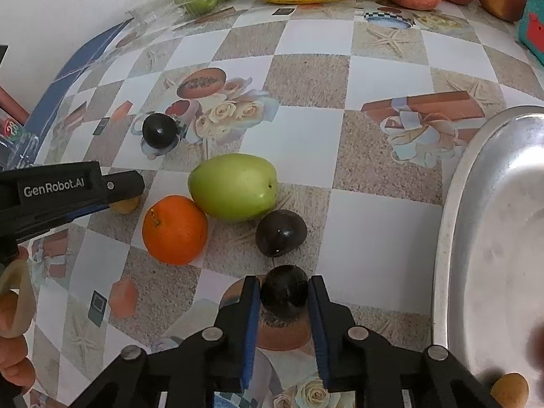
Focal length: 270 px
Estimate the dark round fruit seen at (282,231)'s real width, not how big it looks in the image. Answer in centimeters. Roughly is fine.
3 cm.
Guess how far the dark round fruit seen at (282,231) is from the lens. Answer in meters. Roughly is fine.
0.13 m.
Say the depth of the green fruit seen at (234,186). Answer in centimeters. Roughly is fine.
13 cm.
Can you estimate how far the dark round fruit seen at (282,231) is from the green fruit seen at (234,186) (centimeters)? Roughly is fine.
3 cm.
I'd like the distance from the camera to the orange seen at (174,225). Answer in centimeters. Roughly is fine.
13 cm.
